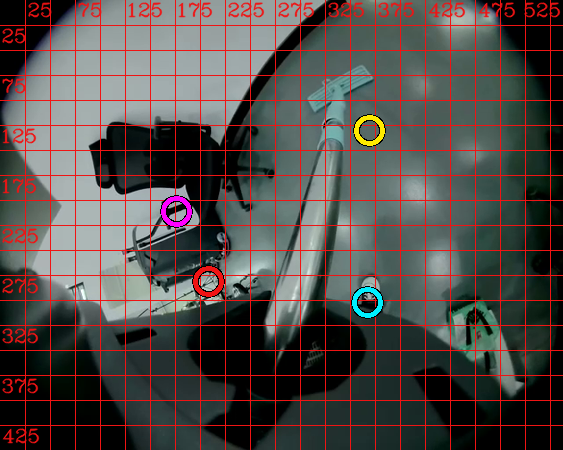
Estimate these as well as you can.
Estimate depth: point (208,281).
Close to 2.457m.

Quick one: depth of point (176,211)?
Maybe 0.823m.

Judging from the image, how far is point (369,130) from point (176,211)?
They're about 1.274m apart.

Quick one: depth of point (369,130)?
Its depth is about 0.465m.

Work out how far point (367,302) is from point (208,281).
Straight line: 2.833m.

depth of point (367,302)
Roughly 0.597m.

